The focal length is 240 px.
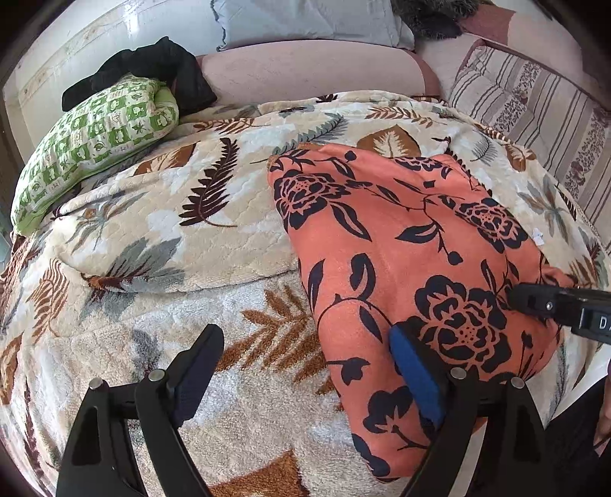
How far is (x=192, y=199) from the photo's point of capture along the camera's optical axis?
263 mm

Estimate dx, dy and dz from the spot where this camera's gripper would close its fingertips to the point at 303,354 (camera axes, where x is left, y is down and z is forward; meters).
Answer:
(0.000, 0.027, 0.016)

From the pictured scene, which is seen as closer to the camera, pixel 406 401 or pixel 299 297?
pixel 406 401

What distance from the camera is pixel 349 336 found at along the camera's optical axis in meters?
0.107

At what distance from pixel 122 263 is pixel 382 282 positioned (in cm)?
25.6

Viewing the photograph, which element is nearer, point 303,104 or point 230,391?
point 230,391

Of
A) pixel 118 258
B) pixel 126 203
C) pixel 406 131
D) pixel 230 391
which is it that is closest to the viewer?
pixel 230 391

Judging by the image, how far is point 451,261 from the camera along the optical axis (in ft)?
0.415

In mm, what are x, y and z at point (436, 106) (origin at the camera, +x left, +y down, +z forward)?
(-395, -467, 502)

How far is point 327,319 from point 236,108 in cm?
53.6

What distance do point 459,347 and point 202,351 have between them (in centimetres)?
12.2

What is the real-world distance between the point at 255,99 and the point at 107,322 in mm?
536

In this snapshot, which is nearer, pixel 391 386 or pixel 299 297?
pixel 391 386

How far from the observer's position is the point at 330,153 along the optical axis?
0.719 feet

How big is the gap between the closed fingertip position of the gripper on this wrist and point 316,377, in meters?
0.040

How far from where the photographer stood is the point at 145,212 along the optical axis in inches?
10.10

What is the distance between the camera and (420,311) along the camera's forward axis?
0.111 m

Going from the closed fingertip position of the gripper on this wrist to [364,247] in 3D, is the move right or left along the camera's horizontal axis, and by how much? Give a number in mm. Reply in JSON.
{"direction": "right", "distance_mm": 35}

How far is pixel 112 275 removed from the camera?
19.1 centimetres

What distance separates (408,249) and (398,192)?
78 mm

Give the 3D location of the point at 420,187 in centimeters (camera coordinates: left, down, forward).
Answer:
(-11.8, -7.6, 20.8)

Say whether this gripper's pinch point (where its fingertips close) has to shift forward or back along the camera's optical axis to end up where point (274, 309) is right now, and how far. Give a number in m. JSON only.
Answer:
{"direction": "forward", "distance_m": 0.038}

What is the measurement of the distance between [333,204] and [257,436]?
159mm

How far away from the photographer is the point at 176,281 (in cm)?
17.1

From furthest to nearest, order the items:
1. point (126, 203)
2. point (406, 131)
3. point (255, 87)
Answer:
1. point (255, 87)
2. point (406, 131)
3. point (126, 203)

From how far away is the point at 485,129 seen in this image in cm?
42.8

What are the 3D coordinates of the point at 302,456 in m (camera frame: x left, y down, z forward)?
(0.001, 0.114, 0.102)
